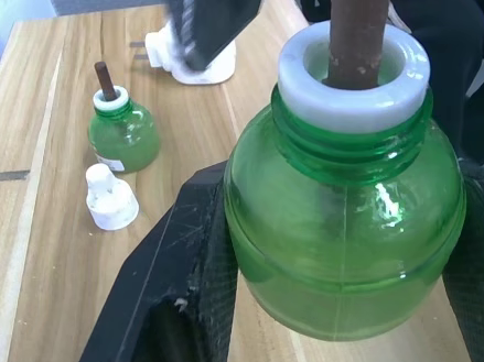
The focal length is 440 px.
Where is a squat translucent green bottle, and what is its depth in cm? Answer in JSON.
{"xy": [344, 219], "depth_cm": 6.3}
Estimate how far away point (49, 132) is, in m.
0.33
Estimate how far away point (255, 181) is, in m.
0.07
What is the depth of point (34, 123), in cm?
34.0
